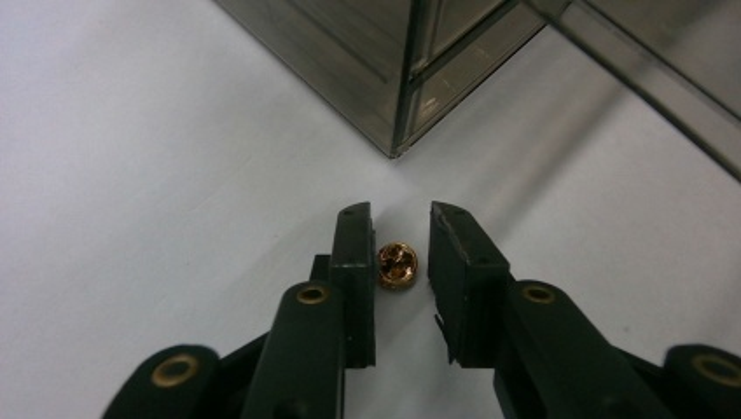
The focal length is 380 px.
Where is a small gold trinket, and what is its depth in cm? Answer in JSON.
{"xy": [397, 257], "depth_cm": 10.7}
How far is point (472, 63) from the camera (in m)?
0.11
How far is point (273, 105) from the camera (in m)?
0.13
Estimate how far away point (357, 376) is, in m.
0.10
